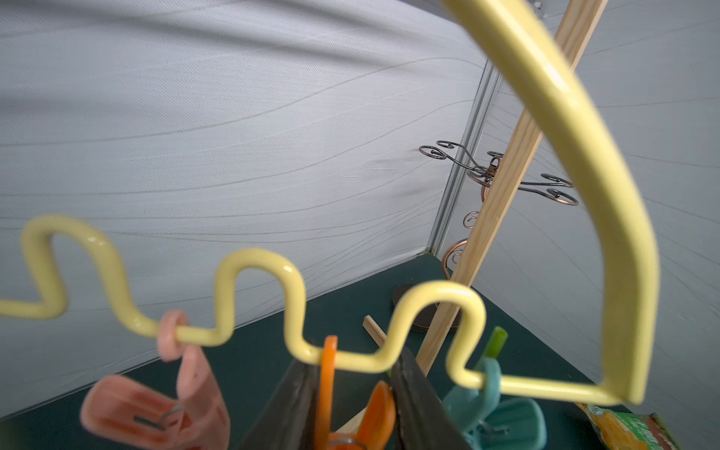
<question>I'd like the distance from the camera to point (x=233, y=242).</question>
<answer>In this image, the depth of point (x=233, y=242) is roughly 16.5in.</answer>
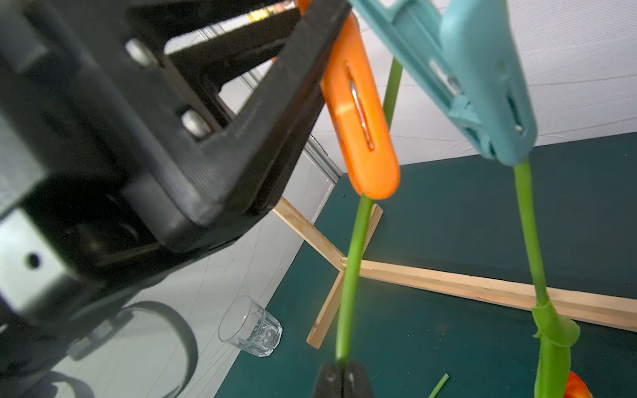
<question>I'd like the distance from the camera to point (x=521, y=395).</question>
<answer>In this image, the depth of point (x=521, y=395) is roughly 11.1in.</answer>
